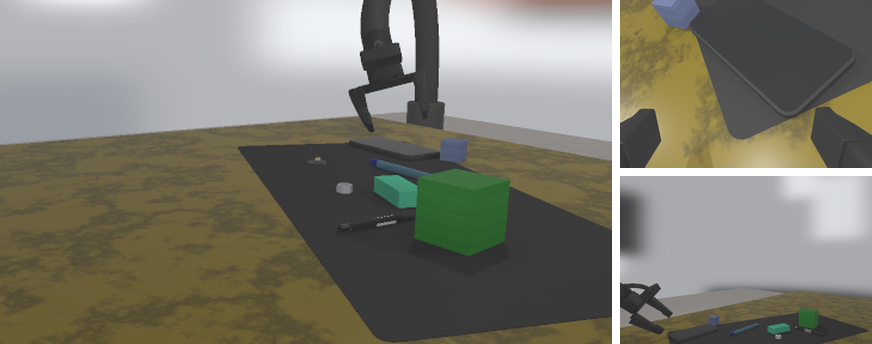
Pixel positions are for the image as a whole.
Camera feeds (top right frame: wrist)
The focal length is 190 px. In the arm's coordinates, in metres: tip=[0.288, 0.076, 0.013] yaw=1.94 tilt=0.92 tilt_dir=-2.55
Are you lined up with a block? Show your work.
Block: pixel (676, 6)
Where the gripper would land if it went straight down: (750, 140)
Offset right in the image ≈ -0.064 m
Offset up in the image ≈ 0.130 m
Image right, in the arm's axes = (cos(yaw), sin(yaw)) = (cos(1.94), sin(1.94)) = (-0.361, 0.933)
Image up, in the arm's axes = (-sin(yaw), cos(yaw)) = (-0.933, -0.361)
Move = offset right × image right + offset up × image up = -0.064 × (-0.361, 0.933) + 0.130 × (-0.933, -0.361) = (-0.098, -0.107) m
Target = tip + move = (0.288, 0.076) + (-0.098, -0.107) = (0.190, -0.031) m
Distance to move = √((-0.098)² + (-0.107)²) = 0.145 m
Lined up (within 0.02 m)? 0.145 ≥ 0.02, so no
